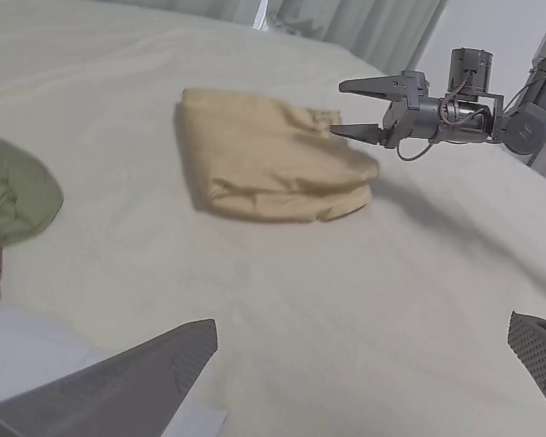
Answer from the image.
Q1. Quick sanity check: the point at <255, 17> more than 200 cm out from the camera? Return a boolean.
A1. False

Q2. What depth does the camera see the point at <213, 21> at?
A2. 107.5 cm.

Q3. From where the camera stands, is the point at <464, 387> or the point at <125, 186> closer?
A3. The point at <464, 387>.

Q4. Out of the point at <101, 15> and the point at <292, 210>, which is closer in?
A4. The point at <292, 210>.

